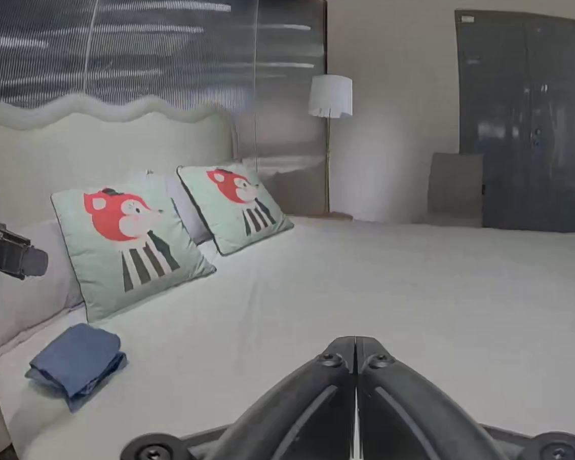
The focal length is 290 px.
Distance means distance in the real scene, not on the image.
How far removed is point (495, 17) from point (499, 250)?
2.580m

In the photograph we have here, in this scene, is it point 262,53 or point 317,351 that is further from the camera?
point 262,53

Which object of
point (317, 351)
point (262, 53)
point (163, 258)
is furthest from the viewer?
point (262, 53)

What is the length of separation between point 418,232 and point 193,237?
0.934 m

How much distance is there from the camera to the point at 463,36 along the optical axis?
1.958m

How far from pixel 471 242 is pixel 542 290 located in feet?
1.411

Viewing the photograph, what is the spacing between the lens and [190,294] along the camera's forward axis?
0.761m

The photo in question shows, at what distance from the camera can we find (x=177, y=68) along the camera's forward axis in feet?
4.393

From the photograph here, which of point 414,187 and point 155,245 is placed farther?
point 414,187

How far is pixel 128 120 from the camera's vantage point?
44.47 inches

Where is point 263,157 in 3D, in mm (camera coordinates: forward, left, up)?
(2097, 191, 529)

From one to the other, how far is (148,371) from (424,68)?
2.982 m

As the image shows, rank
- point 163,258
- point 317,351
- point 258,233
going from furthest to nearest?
point 258,233, point 163,258, point 317,351

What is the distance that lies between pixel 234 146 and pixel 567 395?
1.814m

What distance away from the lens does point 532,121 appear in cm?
182.9

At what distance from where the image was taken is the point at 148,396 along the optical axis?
405mm

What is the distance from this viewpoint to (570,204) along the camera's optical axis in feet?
5.877

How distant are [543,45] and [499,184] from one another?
1510mm

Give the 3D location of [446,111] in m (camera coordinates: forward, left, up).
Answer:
(2.265, -1.451, 1.132)

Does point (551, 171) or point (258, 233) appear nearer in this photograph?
point (258, 233)

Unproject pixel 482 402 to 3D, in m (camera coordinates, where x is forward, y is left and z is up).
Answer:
(0.300, -0.261, -0.260)

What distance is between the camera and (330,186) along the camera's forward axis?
3.052 metres

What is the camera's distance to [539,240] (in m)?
0.838
